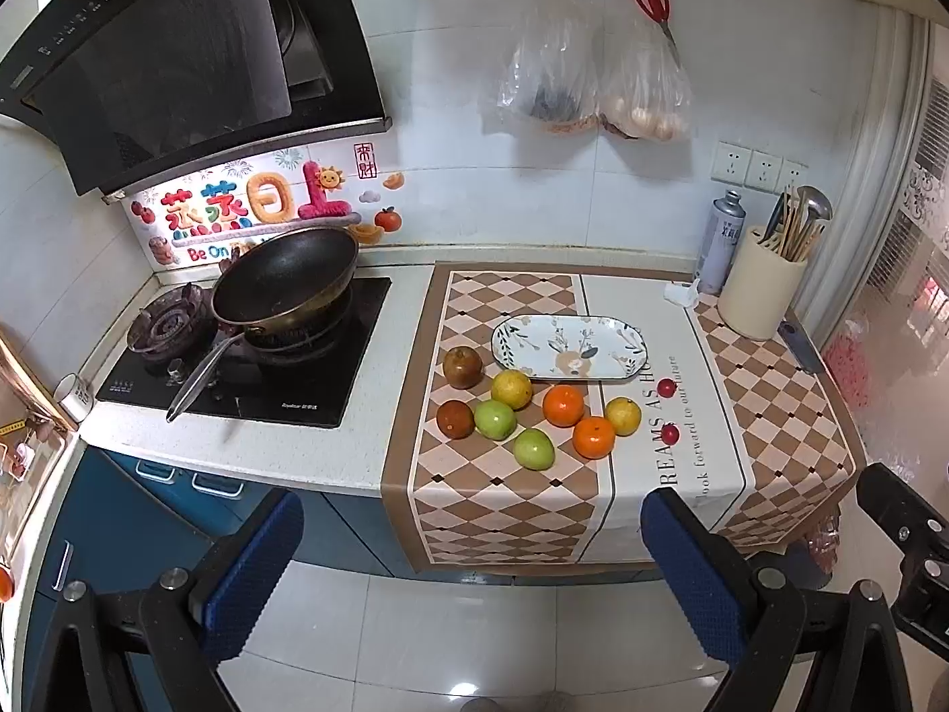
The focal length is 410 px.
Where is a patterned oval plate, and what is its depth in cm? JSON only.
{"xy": [546, 346], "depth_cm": 73.3}
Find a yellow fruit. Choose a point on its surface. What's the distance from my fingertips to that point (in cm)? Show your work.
Where the fingertips would meet: pixel (469, 477), depth ≈ 13.1 cm
Yellow fruit: pixel (512, 386), depth ≈ 61.4 cm
Ahead = object depth − fingertip depth = 61.4 − 13.1 = 48.3 cm
Right of the fingertips ≈ 6.4 cm
Down from the fingertips ≈ -1.0 cm
Straight-line distance = √(ahead² + right² + down²) = √(48.3² + 6.4² + (-1.0)²) = 48.7 cm
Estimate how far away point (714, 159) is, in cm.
67.7
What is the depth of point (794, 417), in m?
0.592
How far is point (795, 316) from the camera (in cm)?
77.4
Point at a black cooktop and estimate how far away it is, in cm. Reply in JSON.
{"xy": [284, 389], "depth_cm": 69.5}
